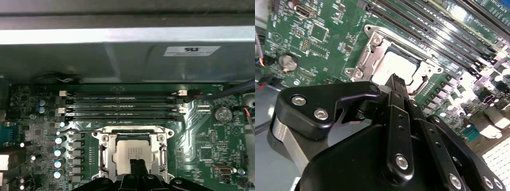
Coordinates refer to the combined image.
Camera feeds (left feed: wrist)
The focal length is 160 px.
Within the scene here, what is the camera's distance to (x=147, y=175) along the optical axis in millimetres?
112

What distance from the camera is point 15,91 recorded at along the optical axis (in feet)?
0.670

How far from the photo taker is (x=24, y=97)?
203mm

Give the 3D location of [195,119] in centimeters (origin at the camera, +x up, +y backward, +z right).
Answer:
(-2.9, -19.9, 8.6)

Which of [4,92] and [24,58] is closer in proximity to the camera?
[24,58]

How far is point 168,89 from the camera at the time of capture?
0.201 metres

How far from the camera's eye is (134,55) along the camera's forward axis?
0.107 m

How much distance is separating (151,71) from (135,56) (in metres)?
0.046

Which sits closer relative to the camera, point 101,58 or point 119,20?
point 119,20

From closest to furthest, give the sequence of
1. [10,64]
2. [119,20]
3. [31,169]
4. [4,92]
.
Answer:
[119,20], [10,64], [4,92], [31,169]

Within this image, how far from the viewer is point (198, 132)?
19.8 centimetres

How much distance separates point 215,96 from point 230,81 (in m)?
0.066

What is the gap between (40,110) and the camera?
194 millimetres

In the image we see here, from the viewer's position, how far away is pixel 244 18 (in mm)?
55

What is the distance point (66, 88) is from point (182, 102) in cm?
14.5

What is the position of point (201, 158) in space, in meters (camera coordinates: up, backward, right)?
(-0.076, -0.196, 0.092)

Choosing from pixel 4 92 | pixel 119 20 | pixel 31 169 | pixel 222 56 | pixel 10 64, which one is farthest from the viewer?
pixel 31 169

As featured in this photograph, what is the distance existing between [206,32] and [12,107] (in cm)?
23.1

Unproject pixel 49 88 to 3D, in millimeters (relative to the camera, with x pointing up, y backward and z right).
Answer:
(12, -204, -102)

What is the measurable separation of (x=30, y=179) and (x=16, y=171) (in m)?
0.024

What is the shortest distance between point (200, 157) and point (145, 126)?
7.9 centimetres

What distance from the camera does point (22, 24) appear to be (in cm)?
5.7
